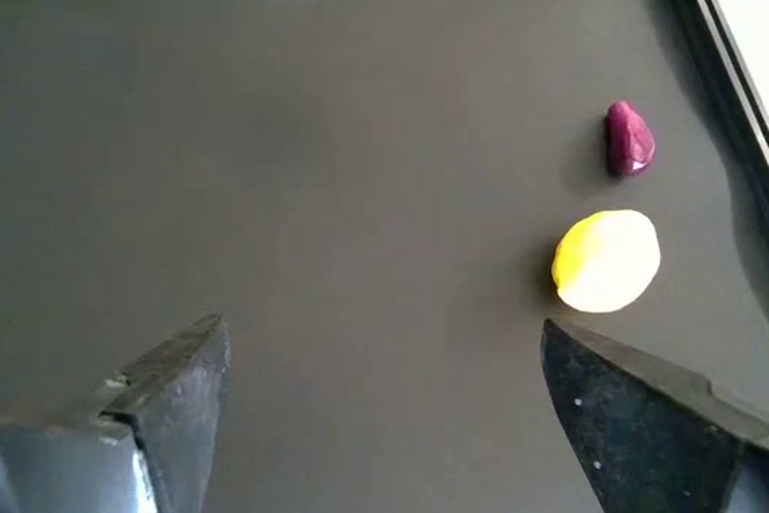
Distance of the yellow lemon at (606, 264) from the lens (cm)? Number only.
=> 25.7
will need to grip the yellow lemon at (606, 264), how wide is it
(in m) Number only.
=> 0.055
